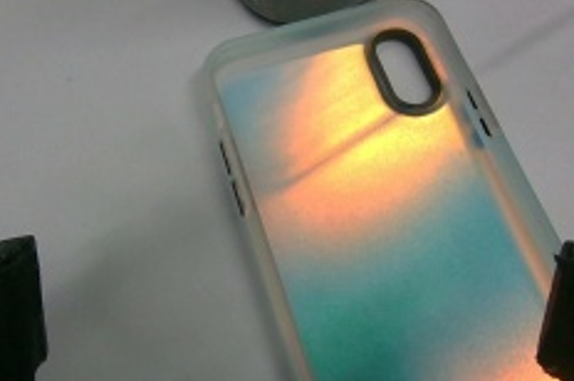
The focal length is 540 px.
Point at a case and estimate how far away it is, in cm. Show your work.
Location: (404, 241)
Edge pixels: (275, 319), (553, 231)
Span in pixels = √((553 − 275)² + (319 − 231)²) = 292 px
Physical span ≈ 8.0 cm
Depth = focal length × physical span ÷ span in pixels = 540 × 8.0 ÷ 292 = 14.8 cm
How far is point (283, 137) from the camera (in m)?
0.159
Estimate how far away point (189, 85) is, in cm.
16.7
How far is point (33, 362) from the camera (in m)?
0.087
